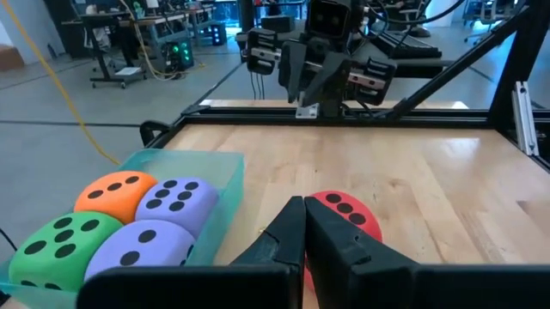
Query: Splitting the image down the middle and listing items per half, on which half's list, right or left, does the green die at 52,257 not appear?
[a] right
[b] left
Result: a
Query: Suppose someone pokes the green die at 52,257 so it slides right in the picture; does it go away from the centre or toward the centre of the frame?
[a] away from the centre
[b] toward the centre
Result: b
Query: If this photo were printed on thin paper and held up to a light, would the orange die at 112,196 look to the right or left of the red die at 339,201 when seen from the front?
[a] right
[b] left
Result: b
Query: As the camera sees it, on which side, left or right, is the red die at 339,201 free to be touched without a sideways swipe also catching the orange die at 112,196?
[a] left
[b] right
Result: b
